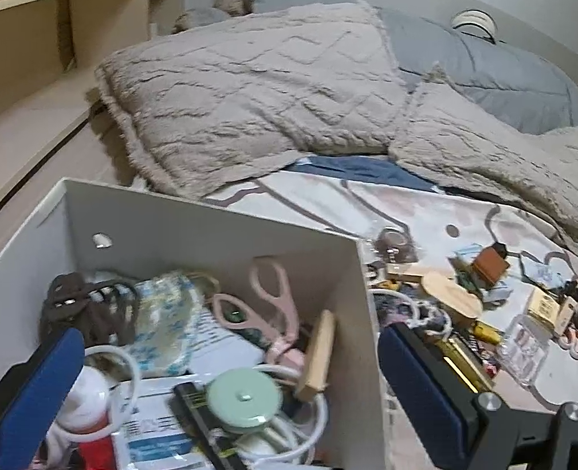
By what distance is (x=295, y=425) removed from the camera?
0.734 feet

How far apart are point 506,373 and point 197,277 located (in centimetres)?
36.7

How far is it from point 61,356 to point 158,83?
498 millimetres

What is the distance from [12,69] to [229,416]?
0.85 metres

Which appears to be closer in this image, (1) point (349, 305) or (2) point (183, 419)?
(2) point (183, 419)

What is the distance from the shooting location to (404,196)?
53.9 centimetres

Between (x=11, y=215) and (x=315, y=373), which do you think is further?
(x=11, y=215)

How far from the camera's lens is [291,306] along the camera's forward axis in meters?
0.29

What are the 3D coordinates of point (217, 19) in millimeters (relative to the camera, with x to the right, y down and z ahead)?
(-147, -502, 700)

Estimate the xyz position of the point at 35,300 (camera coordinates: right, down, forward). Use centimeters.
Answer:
(-20.3, 5.6, 23.1)

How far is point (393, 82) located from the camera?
2.413ft

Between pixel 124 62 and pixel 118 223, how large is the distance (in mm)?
403

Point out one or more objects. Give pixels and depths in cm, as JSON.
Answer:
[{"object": "white box", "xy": [220, 228], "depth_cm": 28.8}, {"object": "grey duvet", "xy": [495, 74], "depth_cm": 80.5}, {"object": "mint round tin", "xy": [243, 400], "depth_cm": 21.5}]

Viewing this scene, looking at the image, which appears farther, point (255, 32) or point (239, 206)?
point (255, 32)

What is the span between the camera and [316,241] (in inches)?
11.52

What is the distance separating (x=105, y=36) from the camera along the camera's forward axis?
2.491ft

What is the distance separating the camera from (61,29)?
69.9 cm

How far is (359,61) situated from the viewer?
0.69m
